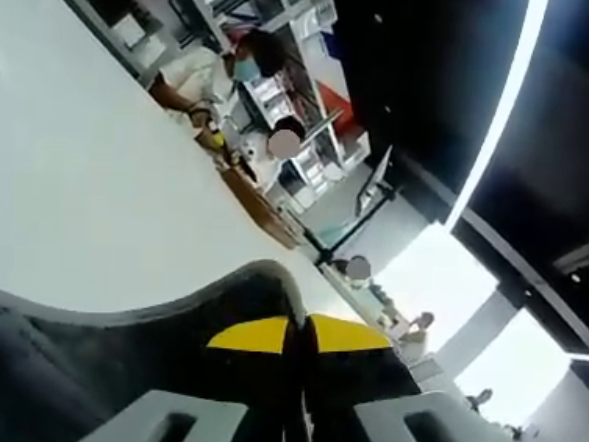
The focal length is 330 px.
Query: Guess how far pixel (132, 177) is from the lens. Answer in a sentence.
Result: It's 31 cm away.
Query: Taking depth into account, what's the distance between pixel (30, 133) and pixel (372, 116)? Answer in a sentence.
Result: It's about 456 cm.
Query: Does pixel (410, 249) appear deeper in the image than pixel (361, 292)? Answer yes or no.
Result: yes
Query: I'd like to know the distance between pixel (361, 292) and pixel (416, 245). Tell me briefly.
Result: Straight line: 243 cm.
